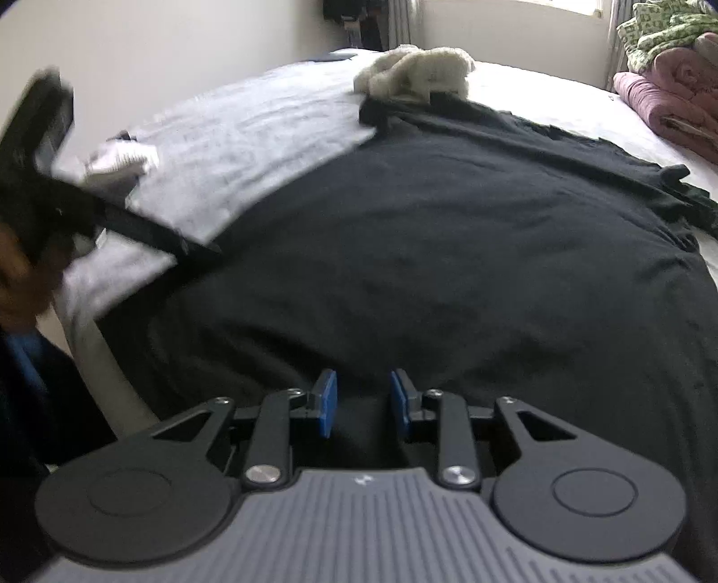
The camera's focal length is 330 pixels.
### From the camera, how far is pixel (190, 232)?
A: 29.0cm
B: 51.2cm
A

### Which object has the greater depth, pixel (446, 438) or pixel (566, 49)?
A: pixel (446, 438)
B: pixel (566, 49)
B

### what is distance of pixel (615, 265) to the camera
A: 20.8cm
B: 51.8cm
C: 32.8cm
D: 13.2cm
A

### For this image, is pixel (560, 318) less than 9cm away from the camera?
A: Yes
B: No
B

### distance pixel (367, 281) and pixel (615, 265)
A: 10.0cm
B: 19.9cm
B

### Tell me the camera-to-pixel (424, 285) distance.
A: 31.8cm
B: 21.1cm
B

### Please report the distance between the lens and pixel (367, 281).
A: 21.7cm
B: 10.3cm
A

